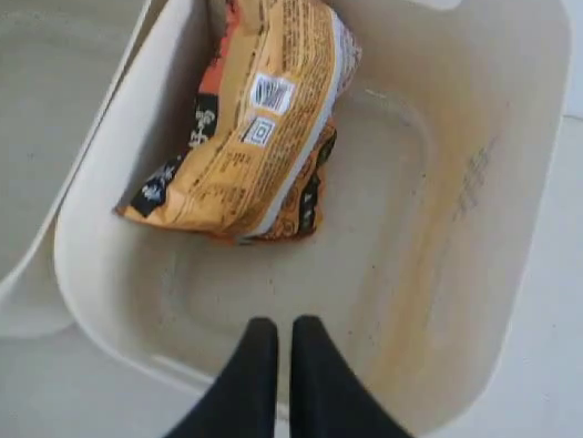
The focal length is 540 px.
What's the depth of the point at (48,416) in this frame?
Answer: 0.326 m
Which has more distance from the camera: the point at (403,102) or the point at (454,359)?
Answer: the point at (403,102)
What's the range from the camera to the point at (571,421)?
Answer: 0.341 m
Could you estimate how far the point at (206,322) is from the camera?
Answer: 0.346 m
Based on this photo, what's the distance between the point at (403,102) and the point at (541,242)?
Answer: 0.134 m
